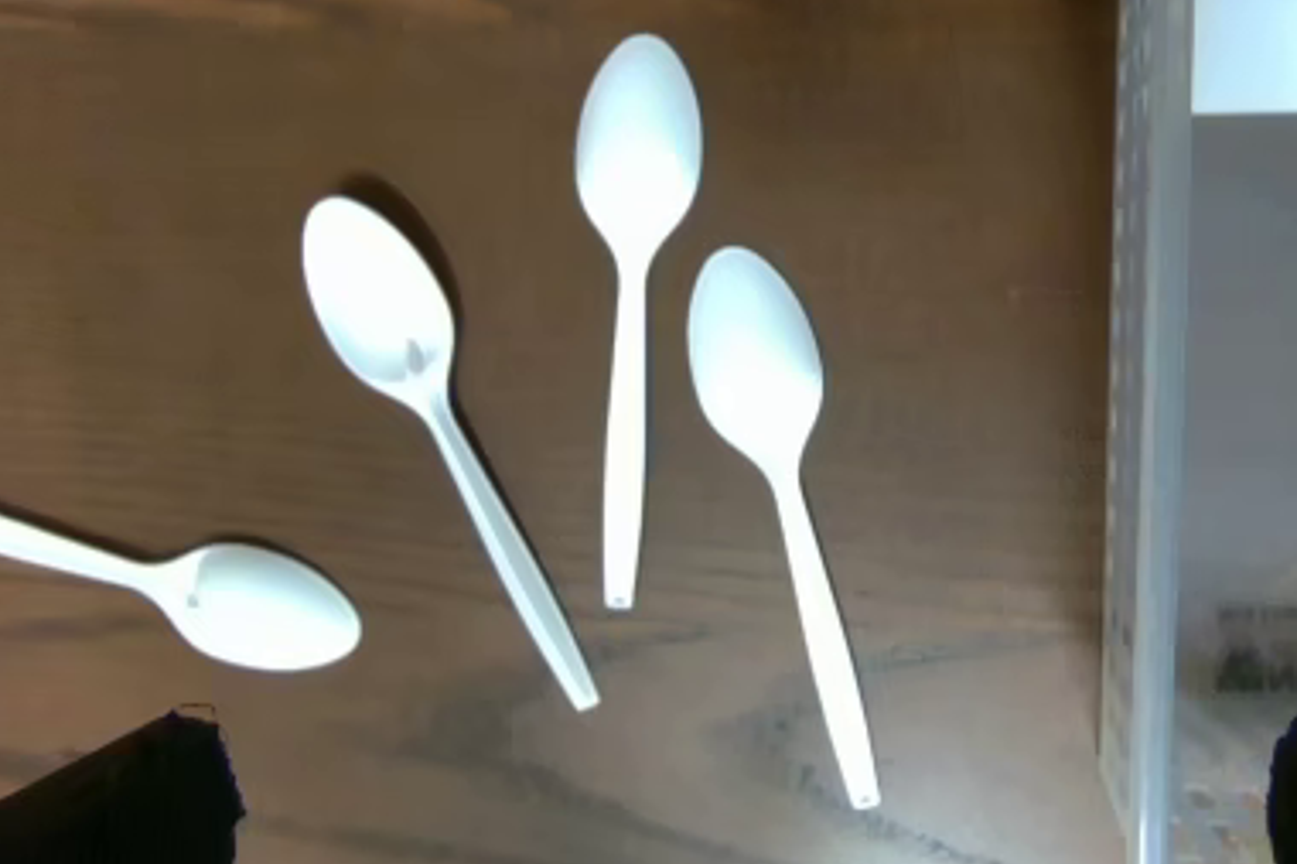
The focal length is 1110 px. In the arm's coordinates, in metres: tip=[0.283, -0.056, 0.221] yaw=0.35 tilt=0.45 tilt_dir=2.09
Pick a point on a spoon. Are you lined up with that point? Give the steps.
Spoon: pixel (749, 336)
Going straight down, the gripper lands at: (795, 492)
Offset right in the image ≈ -0.013 m
Offset up in the image ≈ 0.045 m
Image right, in the arm's axes = (cos(yaw), sin(yaw)) = (cos(0.35), sin(0.35)) = (0.939, 0.343)
Image up, in the arm's axes = (-sin(yaw), cos(yaw)) = (-0.343, 0.939)
Move = offset right × image right + offset up × image up = -0.013 × (0.939, 0.343) + 0.045 × (-0.343, 0.939) = (-0.028, 0.038) m
Goal = tip + move = (0.283, -0.056) + (-0.028, 0.038) = (0.255, -0.018) m
Distance to move = √((-0.028)² + 0.038²) = 0.047 m
Lined up (within 0.02 m)? 0.047 ≥ 0.02, so no
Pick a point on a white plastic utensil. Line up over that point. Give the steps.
White plastic utensil: pixel (370, 278)
Going straight down, the gripper lands at: (795, 492)
Offset right in the image ≈ -0.124 m
Offset up in the image ≈ 0.060 m
Image right, in the arm's axes = (cos(yaw), sin(yaw)) = (cos(0.35), sin(0.35)) = (0.939, 0.343)
Image up, in the arm's axes = (-sin(yaw), cos(yaw)) = (-0.343, 0.939)
Move = offset right × image right + offset up × image up = -0.124 × (0.939, 0.343) + 0.060 × (-0.343, 0.939) = (-0.137, 0.014) m
Goal = tip + move = (0.283, -0.056) + (-0.137, 0.014) = (0.146, -0.042) m
Distance to move = √((-0.137)² + 0.014²) = 0.138 m
Lined up before the move (within 0.02 m)? 0.138 ≥ 0.02, so no
